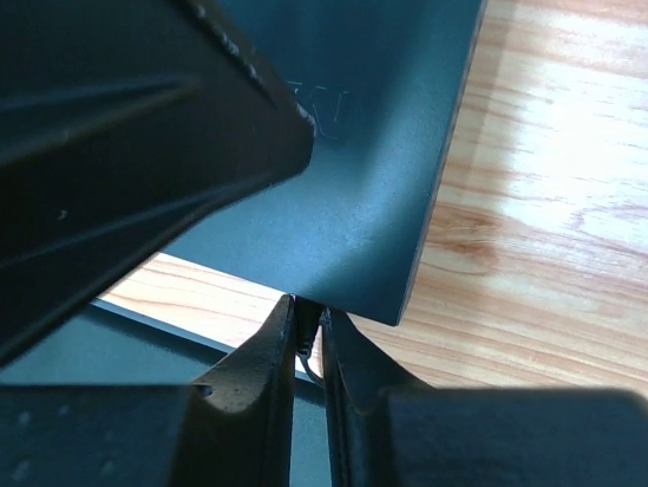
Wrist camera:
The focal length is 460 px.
If you measured straight from the point at x=285, y=47 to the point at x=311, y=404 with a ruler, what would you get?
[1] 11.5 cm
[2] 19.8 cm
1
how far the point at x=148, y=197 from the point at x=184, y=53
[1] 4.5 cm
[2] 2.1 cm
2
depth of the point at x=285, y=47
[1] 5.7 cm
[2] 11.0 cm
2
Looking at this photo, what's the depth of the point at x=373, y=296?
[1] 5.3 cm
[2] 11.7 cm
2
Given 30 cm, is the point at x=354, y=71 nearer the camera than that?
[1] Yes
[2] No
1
I need to know: is the point at x=184, y=53 nearer the camera than the point at x=311, y=404 is?
[1] Yes
[2] No
1
Estimate the true distance between the point at x=354, y=71 and the point at x=208, y=461.
[1] 18.5 cm
[2] 8.9 cm
[3] 2.1 cm
[4] 4.3 cm
2
